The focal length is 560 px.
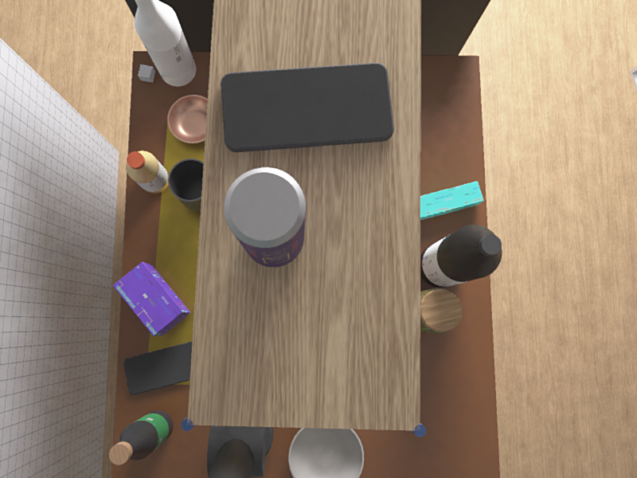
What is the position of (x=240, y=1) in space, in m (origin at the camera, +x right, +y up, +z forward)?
(-0.074, 0.223, 0.522)

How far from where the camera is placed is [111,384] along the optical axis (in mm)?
1784

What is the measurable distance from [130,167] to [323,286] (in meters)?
0.658

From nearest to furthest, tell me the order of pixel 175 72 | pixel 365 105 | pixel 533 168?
pixel 365 105 → pixel 175 72 → pixel 533 168

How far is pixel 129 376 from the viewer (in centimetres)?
106.7

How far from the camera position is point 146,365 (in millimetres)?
1071

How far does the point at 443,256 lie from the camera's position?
93.2cm

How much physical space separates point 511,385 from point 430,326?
3.301 feet

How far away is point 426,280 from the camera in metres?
1.110

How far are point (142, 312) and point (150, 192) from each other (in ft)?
0.828

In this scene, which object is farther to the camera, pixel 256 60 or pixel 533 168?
pixel 533 168

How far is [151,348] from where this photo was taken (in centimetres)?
108.4

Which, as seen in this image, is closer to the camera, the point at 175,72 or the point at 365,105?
the point at 365,105

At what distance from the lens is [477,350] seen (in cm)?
110.7

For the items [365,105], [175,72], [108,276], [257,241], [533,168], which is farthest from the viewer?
[533,168]

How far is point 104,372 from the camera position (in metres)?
1.765

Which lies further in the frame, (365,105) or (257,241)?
(365,105)

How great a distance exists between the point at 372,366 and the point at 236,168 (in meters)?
0.210

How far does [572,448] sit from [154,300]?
148.0cm

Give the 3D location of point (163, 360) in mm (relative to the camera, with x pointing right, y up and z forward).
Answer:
(-300, -235, 1074)

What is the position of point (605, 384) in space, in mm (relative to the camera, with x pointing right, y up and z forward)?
(950, -481, 1838)

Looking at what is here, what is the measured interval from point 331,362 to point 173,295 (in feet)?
2.191

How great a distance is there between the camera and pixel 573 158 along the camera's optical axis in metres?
1.953
